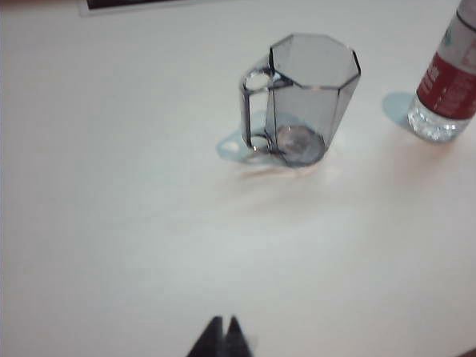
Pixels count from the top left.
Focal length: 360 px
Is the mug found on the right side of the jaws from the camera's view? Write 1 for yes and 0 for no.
1
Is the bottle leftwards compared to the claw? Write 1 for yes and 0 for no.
0
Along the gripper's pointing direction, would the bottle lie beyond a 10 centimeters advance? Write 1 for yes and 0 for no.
1
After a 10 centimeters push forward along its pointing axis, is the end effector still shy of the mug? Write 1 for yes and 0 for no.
1
